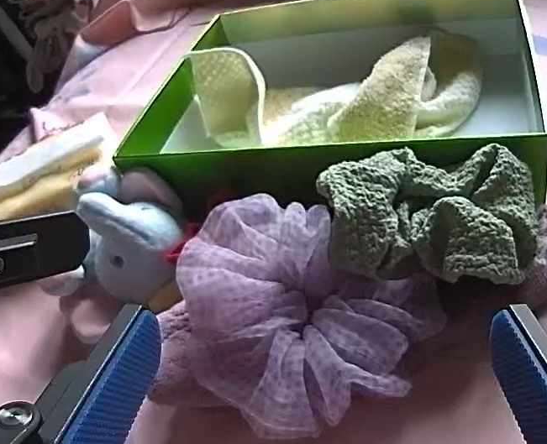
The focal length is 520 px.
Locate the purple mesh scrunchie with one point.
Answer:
(282, 321)

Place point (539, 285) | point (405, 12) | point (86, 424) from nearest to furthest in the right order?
point (86, 424)
point (539, 285)
point (405, 12)

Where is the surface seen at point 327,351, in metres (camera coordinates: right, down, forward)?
(0.021, 0.053, 0.208)

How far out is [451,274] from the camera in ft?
0.699

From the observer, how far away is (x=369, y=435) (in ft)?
0.751

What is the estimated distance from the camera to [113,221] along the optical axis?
289 mm

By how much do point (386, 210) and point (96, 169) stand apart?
200 millimetres

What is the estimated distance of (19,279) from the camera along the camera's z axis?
0.434 feet

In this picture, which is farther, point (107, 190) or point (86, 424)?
point (107, 190)

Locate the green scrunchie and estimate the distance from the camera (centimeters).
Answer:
(433, 220), 22.3 centimeters

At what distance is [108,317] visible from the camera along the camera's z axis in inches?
11.94

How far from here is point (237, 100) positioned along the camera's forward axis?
42.4cm

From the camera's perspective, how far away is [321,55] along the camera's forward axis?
45.1 cm

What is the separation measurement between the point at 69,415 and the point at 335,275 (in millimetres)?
167

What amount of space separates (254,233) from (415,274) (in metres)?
0.077

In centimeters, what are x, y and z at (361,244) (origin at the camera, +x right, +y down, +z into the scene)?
(3.8, 1.0, 22.4)

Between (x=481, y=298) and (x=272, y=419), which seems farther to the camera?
(x=481, y=298)

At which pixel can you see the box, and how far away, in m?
(249, 169), 0.306 m

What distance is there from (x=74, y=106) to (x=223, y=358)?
433 mm

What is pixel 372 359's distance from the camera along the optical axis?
0.214 m
